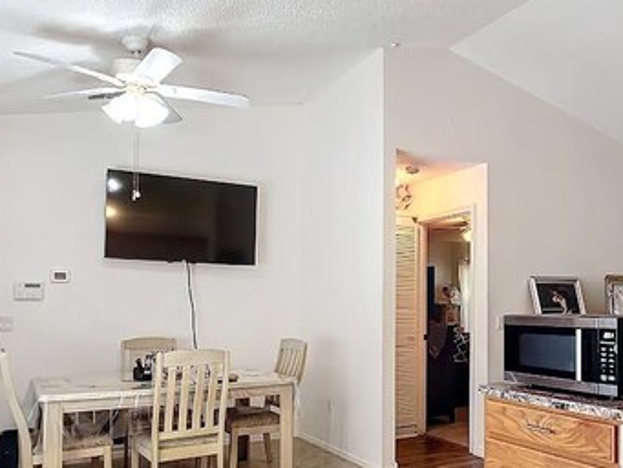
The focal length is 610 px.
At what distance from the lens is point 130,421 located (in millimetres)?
3970

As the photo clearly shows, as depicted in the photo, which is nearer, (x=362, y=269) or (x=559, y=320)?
(x=559, y=320)

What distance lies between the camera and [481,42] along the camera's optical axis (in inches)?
183

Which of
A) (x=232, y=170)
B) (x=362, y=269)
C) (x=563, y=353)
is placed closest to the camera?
(x=563, y=353)

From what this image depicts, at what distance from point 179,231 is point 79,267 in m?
0.82

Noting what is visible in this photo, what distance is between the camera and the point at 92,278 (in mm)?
4918

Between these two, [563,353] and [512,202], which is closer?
[563,353]

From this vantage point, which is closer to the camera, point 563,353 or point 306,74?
point 563,353

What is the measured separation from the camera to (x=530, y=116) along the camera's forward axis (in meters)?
5.18

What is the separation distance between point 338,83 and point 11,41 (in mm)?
2571

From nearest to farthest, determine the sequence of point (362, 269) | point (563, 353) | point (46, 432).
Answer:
point (563, 353) → point (46, 432) → point (362, 269)

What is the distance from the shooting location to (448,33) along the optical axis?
14.5 feet

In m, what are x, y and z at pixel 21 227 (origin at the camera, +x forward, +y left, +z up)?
(4.74, 2.16, 0.03)

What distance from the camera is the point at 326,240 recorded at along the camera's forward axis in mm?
5239

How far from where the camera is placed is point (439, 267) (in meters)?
7.75

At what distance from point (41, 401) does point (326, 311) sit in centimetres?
242

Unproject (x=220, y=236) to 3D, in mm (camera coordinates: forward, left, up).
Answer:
(5260, 765, -38)

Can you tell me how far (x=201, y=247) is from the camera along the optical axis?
5174 mm

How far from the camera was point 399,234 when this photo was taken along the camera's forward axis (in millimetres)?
5599

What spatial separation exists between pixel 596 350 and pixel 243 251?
3621 millimetres

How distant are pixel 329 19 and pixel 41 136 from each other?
2.49m

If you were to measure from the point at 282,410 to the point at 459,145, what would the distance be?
246 centimetres

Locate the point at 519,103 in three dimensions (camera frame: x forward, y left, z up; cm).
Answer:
(514, -177, 109)
